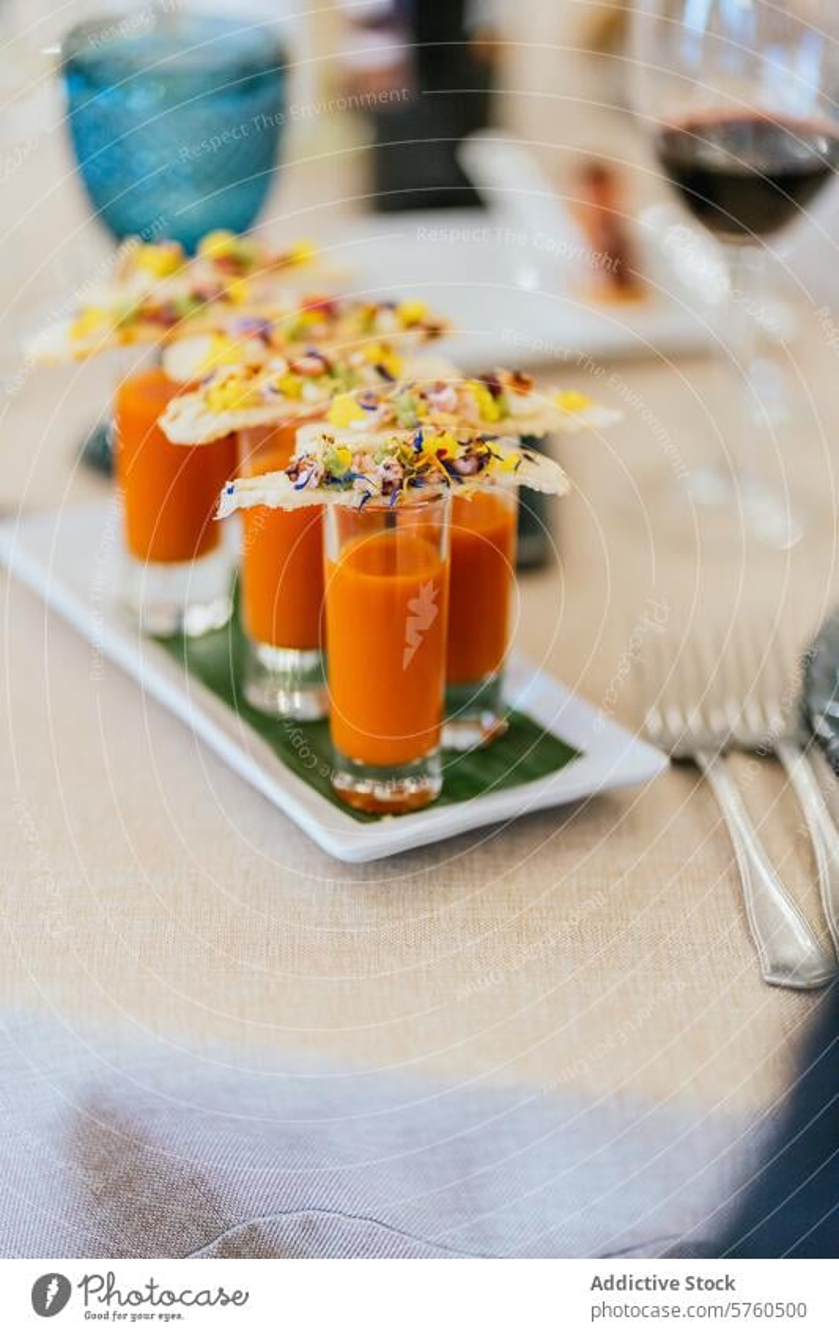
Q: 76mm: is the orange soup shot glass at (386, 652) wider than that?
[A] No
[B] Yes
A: [A] No
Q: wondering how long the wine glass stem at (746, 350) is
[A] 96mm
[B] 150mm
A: [A] 96mm
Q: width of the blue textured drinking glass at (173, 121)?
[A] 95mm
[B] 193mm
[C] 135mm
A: [A] 95mm
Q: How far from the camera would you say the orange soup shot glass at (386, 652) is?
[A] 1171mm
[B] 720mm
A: [B] 720mm
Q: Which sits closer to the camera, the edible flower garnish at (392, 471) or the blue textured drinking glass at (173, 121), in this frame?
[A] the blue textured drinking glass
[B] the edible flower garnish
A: [B] the edible flower garnish
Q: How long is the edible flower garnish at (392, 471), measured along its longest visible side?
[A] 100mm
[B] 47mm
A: [A] 100mm
